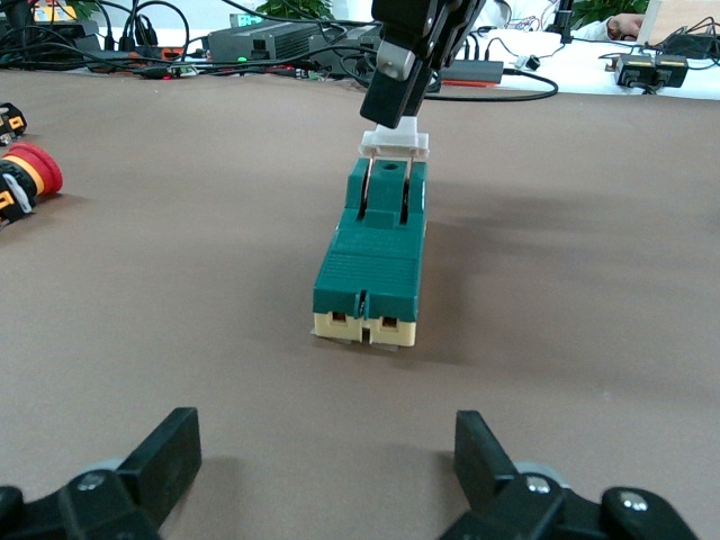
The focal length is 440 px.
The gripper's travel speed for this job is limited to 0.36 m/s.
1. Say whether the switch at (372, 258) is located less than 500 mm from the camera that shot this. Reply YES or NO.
YES
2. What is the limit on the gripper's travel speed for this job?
The gripper's travel speed is limited to 0.36 m/s.
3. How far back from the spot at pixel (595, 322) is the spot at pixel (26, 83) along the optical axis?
438 mm
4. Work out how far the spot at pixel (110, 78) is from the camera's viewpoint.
672 mm
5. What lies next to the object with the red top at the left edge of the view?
A smaller, partly visible black object with yellow-orange parts lies just behind it.
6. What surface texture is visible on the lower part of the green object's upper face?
Fine parallel horizontal ridges
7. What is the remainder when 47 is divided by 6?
The remainder is 5.
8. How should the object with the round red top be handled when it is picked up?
It should be gripped by its body rather than by the red top, so that the top is not pressed accidentally.
